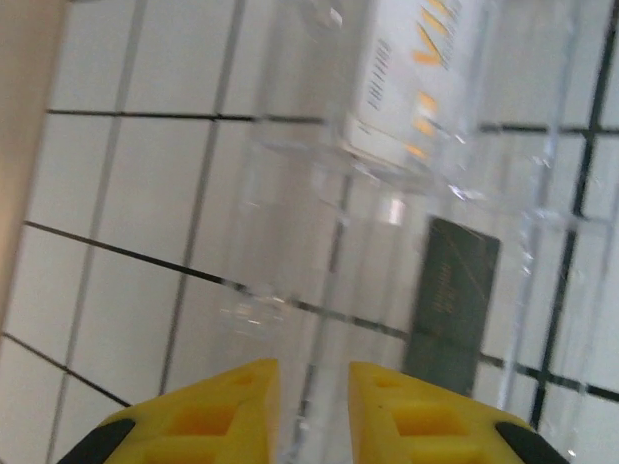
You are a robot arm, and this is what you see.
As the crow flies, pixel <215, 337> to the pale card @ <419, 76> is 7.2in.
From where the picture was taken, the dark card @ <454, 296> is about 4.8in away.
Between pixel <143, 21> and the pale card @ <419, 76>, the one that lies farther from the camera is pixel <143, 21>.
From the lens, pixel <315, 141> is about 8.5in away.
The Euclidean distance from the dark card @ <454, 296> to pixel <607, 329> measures 2.9in.
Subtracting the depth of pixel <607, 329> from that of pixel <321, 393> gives 2.0in.
